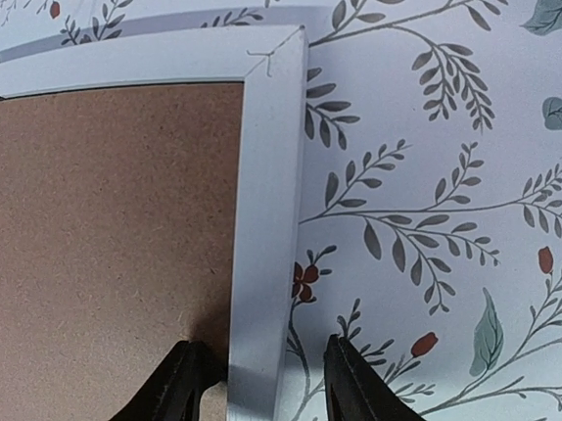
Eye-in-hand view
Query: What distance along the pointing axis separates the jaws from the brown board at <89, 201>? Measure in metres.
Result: Approximately 0.03 metres.
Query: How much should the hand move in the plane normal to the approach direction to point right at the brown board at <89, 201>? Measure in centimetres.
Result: Move 6 centimetres left and 4 centimetres up.
